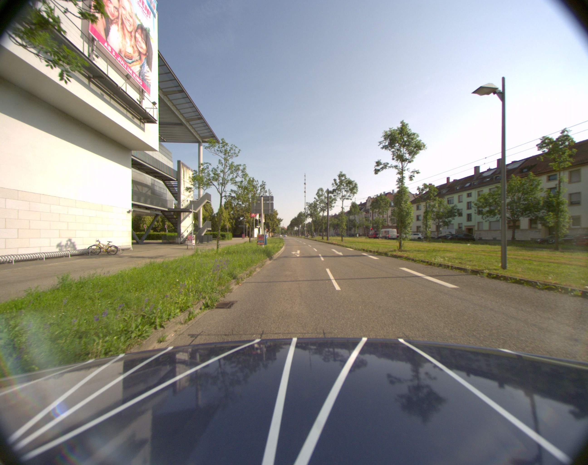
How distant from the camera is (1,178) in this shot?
933cm

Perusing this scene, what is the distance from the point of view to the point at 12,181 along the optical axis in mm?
9728

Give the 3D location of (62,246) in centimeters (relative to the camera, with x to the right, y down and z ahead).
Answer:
(-1344, 70, 1196)

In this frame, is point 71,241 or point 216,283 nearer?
point 216,283

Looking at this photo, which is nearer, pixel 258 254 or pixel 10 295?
pixel 10 295

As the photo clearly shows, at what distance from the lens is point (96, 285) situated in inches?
216

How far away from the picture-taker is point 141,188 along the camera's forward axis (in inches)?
954

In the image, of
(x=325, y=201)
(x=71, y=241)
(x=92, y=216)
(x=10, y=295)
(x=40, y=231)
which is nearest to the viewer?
(x=10, y=295)

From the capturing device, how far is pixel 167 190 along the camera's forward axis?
29.7m

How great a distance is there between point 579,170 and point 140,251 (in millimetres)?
52808

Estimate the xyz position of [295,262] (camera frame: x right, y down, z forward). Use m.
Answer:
(0.02, 1.55, 11.55)

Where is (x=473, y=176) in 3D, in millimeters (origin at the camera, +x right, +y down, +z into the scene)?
(41006, -13364, 47470)

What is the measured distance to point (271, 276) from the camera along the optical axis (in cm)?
811

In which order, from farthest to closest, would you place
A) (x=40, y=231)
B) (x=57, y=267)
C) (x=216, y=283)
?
(x=40, y=231)
(x=57, y=267)
(x=216, y=283)

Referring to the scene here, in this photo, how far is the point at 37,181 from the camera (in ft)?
35.1

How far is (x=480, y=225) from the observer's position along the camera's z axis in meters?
41.3

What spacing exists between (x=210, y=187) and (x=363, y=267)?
32.0ft

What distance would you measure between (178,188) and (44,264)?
797 inches

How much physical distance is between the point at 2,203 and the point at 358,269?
641 inches

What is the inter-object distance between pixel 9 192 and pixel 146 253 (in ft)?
22.8

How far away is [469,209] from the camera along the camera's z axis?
1712 inches

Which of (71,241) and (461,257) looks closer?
(461,257)

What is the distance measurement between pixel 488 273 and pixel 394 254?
5387 millimetres
